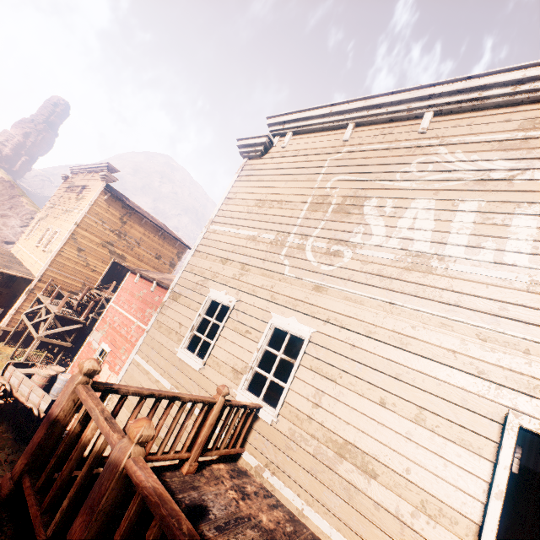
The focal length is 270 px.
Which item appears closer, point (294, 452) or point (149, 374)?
point (294, 452)

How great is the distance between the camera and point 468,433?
3.24 meters

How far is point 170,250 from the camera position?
74.8 ft

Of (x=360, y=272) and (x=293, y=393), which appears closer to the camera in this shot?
(x=293, y=393)

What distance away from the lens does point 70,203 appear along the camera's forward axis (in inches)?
786

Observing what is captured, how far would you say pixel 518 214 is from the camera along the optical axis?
403cm

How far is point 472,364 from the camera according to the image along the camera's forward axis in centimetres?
351

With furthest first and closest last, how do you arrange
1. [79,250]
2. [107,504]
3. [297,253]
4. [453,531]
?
[79,250] > [297,253] > [453,531] > [107,504]

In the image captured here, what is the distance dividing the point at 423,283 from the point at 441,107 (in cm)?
388

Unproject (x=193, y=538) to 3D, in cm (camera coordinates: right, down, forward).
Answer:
(-38, 133, 133)

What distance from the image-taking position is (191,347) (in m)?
6.71

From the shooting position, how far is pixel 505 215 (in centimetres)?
411

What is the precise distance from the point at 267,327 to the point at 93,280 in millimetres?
18286

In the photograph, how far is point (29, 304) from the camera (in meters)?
16.5

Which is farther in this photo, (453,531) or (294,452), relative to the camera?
(294,452)

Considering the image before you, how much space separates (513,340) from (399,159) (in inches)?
152

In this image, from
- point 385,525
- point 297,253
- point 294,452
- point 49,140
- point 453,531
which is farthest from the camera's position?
point 49,140

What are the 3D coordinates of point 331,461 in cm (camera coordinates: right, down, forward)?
(86, 271, 381)

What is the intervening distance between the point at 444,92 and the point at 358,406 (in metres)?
6.14

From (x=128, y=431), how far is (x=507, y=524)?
6.14 metres

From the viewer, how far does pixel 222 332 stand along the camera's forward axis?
19.3 ft

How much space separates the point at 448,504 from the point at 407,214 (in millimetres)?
4137

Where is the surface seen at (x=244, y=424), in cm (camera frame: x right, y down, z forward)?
(-42, 255, 445)
